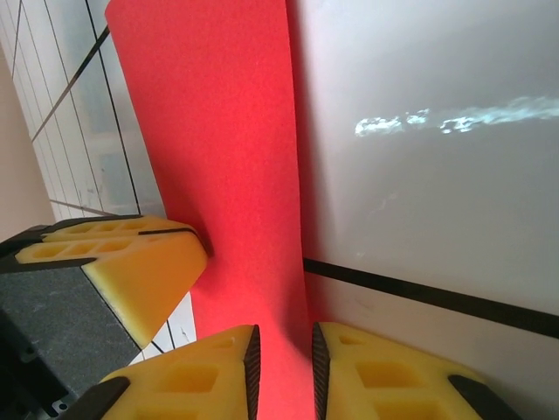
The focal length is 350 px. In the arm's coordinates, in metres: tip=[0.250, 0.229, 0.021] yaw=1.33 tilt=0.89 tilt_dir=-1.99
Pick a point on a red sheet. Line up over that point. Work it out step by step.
Red sheet: pixel (206, 63)
Going straight down, the gripper lands at: (307, 329)
Error right in the picture ≈ -0.041 m
Error up in the picture ≈ 0.072 m
Picture right, in the arm's axes = (cos(yaw), sin(yaw)) = (cos(1.33), sin(1.33)) = (0.238, 0.971)
Picture up, in the arm's axes = (-sin(yaw), cos(yaw)) = (-0.971, 0.238)
Move = error right × picture right + error up × picture up = -0.041 × (0.238, 0.971) + 0.072 × (-0.971, 0.238) = (-0.080, -0.023) m
Goal = tip + move = (0.250, 0.229) + (-0.080, -0.023) = (0.170, 0.206) m
Length of the move = √((-0.080)² + (-0.023)²) = 0.083 m
Lined up to begin with (within 0.02 m)? 0.083 ≥ 0.02, so no
